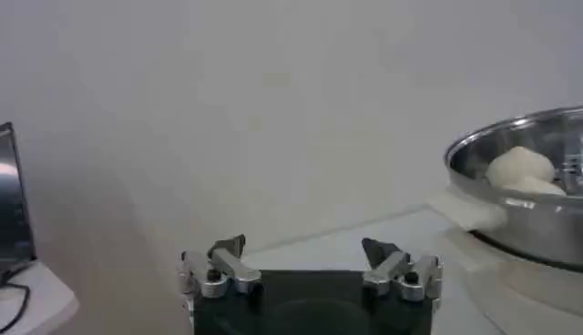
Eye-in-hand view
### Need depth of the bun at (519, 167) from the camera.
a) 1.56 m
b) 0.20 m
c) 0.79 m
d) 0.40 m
d) 0.40 m

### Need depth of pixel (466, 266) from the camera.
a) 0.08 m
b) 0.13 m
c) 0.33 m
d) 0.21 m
c) 0.33 m

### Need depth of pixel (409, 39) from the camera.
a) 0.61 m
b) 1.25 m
a) 0.61 m

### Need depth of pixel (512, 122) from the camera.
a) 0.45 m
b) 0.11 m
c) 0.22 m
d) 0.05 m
a) 0.45 m

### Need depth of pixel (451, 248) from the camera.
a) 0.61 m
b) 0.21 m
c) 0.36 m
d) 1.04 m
c) 0.36 m

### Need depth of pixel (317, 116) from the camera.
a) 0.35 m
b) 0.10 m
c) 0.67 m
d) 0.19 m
c) 0.67 m

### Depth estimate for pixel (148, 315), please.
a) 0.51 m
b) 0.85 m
b) 0.85 m

